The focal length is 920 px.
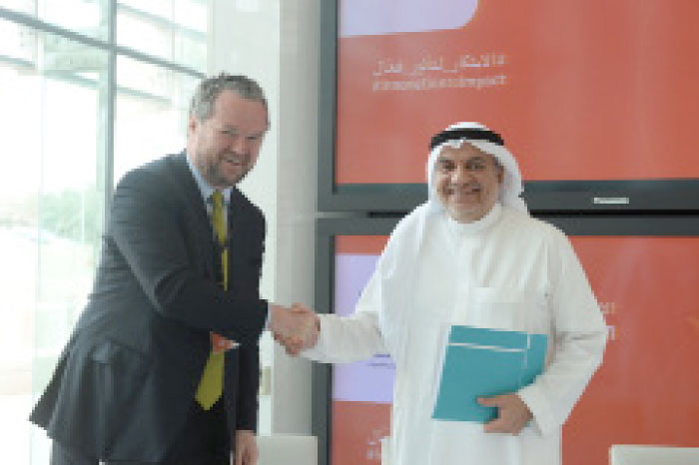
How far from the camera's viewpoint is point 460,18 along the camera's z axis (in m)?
4.04

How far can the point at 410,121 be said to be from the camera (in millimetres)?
4121

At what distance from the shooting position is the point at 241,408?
2.90 m

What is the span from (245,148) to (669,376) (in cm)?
208

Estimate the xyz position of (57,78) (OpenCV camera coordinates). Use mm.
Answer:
(-2254, -1191, 7074)

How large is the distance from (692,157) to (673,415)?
1.05m

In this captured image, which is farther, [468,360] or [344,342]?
[344,342]

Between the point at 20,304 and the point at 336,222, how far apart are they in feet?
12.4

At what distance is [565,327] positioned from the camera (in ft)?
9.07

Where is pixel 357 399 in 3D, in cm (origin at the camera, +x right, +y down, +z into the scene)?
(4, 76, 416)

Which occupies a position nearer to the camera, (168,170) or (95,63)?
(168,170)

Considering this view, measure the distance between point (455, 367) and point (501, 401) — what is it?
20 cm

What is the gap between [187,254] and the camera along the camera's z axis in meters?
2.61

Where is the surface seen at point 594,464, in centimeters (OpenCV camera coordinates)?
(102, 97, 381)

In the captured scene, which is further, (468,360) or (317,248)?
(317,248)

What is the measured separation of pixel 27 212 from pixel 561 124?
4565mm

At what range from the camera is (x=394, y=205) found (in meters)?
4.11

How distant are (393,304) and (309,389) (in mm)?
1497

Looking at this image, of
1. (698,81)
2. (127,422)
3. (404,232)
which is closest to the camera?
(127,422)

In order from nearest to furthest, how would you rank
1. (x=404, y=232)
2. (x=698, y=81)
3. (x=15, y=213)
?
1. (x=404, y=232)
2. (x=698, y=81)
3. (x=15, y=213)

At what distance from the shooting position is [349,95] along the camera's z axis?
13.8ft

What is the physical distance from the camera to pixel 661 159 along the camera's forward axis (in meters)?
3.76

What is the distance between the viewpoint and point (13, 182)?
678cm
